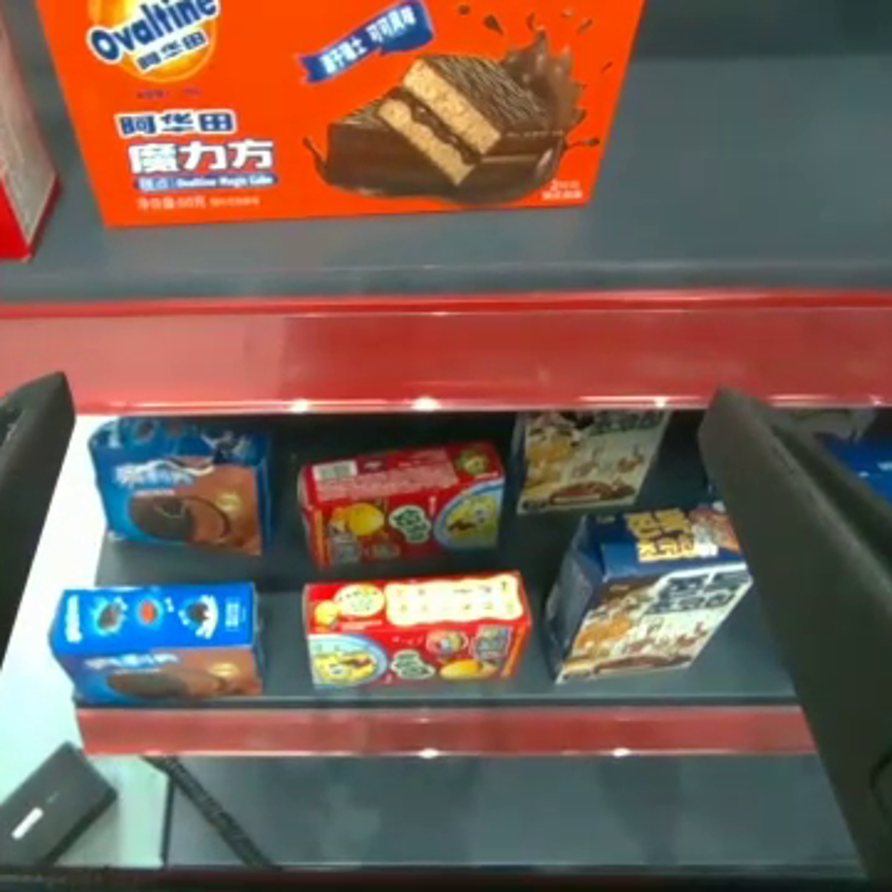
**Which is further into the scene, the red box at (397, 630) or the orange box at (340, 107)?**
the red box

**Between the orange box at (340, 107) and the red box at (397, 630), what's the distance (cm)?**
36.0 cm

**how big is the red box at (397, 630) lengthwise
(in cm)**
14.5 cm

